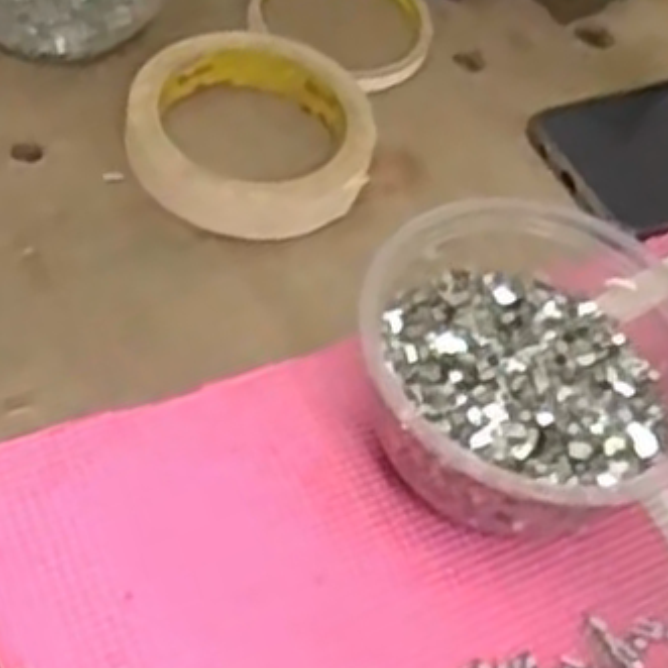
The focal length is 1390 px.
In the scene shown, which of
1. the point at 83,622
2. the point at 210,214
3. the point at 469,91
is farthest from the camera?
the point at 469,91

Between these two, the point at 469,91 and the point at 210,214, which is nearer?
the point at 210,214

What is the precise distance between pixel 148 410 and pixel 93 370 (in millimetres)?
26

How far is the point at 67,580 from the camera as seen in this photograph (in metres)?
0.423

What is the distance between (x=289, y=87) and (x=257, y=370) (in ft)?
0.492

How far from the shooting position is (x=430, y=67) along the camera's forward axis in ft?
2.029

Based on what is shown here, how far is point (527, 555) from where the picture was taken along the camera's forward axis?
46.1 cm

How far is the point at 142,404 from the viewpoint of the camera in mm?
474

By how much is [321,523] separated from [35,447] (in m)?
0.097

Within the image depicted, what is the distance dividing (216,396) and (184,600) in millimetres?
79

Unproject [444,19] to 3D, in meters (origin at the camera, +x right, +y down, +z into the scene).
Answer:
(0.050, -0.143, 0.630)

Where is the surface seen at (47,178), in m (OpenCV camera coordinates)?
(-0.113, -0.061, 0.536)

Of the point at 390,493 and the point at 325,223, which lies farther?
the point at 325,223

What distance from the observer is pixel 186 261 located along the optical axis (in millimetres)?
522

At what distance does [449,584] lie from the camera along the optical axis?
450 millimetres

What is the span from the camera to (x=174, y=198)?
0.529 metres

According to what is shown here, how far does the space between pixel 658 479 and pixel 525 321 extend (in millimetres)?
74

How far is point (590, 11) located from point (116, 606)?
381 mm

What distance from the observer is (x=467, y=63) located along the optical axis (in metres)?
0.628

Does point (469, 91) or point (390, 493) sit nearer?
point (390, 493)

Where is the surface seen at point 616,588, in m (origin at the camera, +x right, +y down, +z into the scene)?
(0.091, 0.082, 0.457)

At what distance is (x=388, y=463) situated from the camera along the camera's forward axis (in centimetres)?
47.0

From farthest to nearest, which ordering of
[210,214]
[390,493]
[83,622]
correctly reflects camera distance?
[210,214], [390,493], [83,622]
